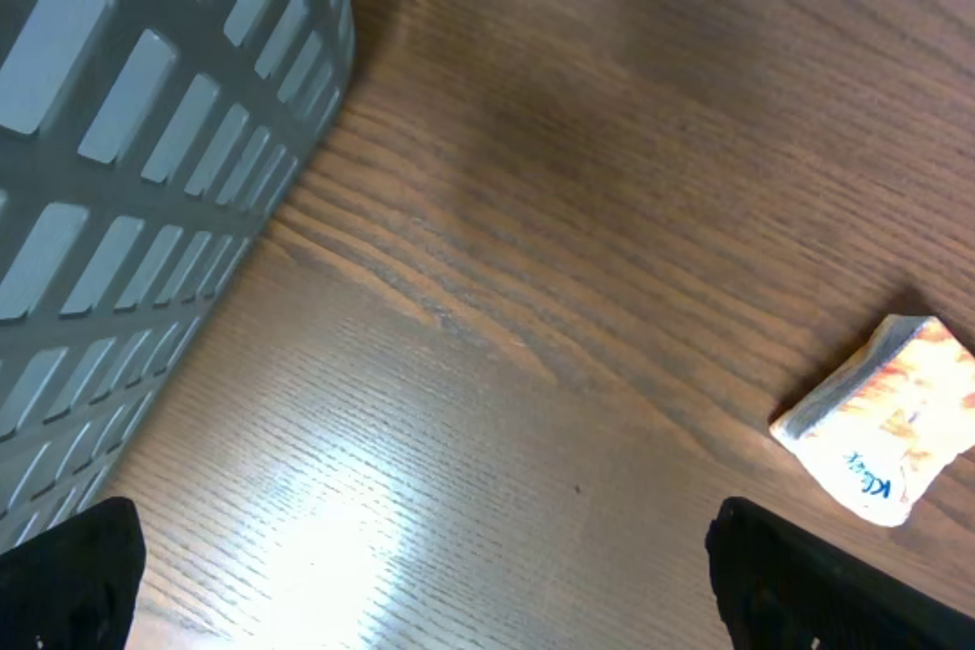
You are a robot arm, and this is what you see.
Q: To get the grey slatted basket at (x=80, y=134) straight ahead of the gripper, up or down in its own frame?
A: up
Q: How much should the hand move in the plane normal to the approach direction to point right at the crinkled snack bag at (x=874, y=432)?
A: 182 mm right; 68 mm down
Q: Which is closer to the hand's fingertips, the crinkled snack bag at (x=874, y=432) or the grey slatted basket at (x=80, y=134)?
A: grey slatted basket
